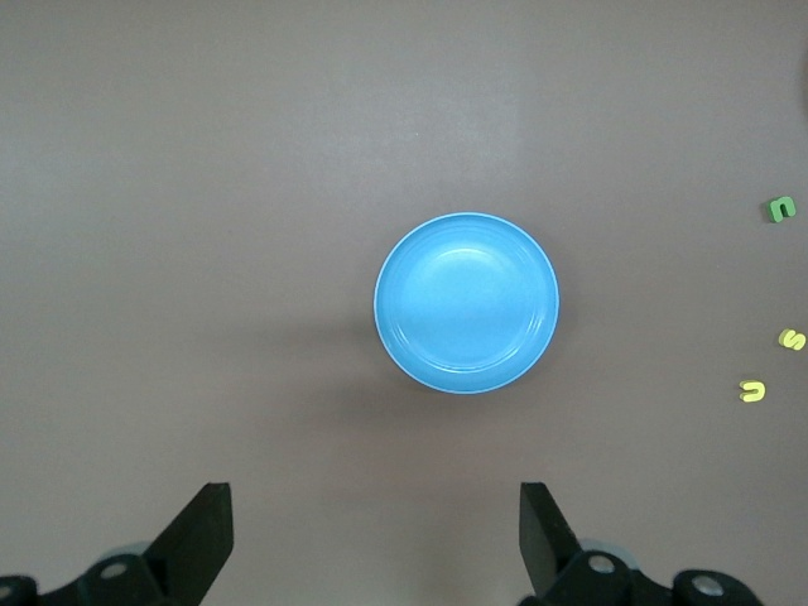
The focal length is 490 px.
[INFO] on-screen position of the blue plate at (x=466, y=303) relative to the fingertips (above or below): above
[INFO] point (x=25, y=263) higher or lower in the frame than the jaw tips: higher
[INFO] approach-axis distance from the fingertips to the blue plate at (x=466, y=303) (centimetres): 38.0
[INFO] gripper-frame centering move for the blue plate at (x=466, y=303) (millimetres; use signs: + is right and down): (74, -34)
